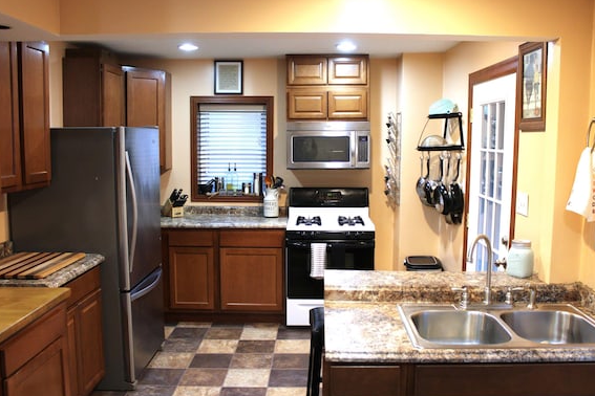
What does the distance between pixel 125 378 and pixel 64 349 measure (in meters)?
0.83

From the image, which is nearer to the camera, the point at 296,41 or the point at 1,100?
the point at 1,100

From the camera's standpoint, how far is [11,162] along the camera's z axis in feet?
8.93

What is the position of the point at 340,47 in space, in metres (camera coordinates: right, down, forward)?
(0.34, -1.18, 4.04)

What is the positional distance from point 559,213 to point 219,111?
3.22 m

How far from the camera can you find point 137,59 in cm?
462

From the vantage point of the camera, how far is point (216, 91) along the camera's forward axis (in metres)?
4.67

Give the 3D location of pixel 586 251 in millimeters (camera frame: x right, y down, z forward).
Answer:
(1323, 248, 2339)

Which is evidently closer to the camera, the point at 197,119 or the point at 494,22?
the point at 494,22

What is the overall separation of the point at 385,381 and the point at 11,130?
2.23 metres

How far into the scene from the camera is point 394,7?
228 centimetres

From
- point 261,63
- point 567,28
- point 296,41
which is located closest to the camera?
point 567,28

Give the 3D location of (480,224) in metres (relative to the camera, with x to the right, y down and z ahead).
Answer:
(1.22, 0.18, 3.42)

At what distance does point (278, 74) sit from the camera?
4.65 meters

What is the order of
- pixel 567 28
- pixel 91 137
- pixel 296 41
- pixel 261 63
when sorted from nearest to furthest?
pixel 567 28 → pixel 91 137 → pixel 296 41 → pixel 261 63

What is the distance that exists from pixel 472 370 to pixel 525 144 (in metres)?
1.32

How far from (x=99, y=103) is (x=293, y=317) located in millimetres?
2200

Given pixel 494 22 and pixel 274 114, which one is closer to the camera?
pixel 494 22

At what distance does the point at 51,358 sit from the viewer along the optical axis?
7.80ft

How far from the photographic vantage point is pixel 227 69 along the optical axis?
4642 millimetres

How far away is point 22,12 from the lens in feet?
6.88

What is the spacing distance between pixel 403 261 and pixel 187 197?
2.03 m

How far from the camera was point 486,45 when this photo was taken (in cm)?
319
